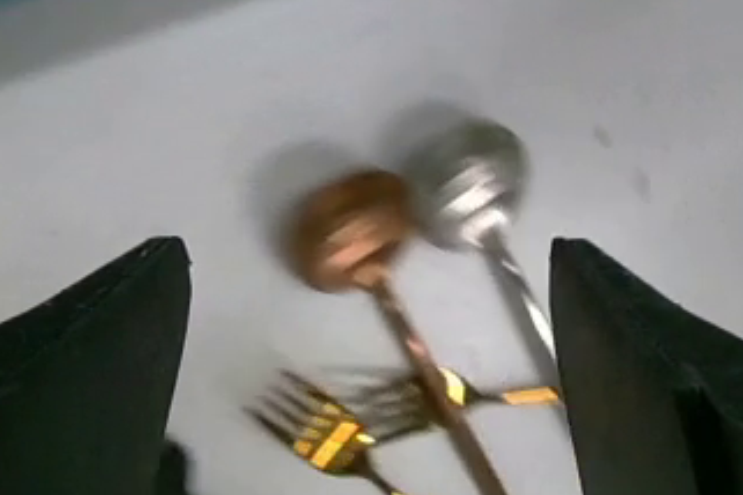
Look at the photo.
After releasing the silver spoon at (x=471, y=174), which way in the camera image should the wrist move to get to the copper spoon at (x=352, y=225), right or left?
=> Left
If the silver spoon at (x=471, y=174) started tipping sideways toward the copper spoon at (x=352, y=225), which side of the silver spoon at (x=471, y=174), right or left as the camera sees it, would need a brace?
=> Left
